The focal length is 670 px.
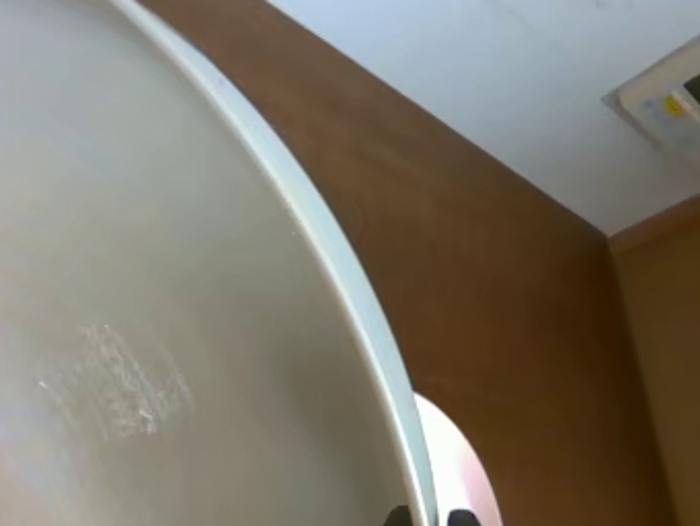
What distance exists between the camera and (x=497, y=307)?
0.599 meters

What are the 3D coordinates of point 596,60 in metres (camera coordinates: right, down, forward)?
(0.232, -0.191, 0.613)

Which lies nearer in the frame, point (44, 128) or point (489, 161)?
point (44, 128)

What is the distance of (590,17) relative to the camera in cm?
57.3

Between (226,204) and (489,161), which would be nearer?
(226,204)

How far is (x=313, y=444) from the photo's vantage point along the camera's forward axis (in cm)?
10.9

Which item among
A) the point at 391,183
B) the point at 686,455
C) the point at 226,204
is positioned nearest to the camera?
the point at 226,204

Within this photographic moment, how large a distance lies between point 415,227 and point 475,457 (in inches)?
7.82

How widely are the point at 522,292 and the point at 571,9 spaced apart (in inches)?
10.28

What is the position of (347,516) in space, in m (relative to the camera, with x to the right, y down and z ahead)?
(0.000, 0.042, 0.109)

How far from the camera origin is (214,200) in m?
0.107

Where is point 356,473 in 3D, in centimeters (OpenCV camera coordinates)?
(0.1, 3.4, 10.5)

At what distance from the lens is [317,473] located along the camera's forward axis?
11.0 cm

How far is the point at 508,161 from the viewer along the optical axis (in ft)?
2.415

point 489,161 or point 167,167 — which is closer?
point 167,167

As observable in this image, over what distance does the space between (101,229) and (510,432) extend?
0.466 m

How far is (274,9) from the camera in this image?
0.565 meters

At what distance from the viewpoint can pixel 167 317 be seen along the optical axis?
0.389ft

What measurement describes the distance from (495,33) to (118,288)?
54.0cm

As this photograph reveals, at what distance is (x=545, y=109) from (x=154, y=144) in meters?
0.619

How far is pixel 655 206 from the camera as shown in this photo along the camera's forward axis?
2.645 feet

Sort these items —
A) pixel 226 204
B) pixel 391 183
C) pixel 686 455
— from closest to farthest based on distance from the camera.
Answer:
pixel 226 204
pixel 391 183
pixel 686 455

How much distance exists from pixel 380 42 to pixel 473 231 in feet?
0.621
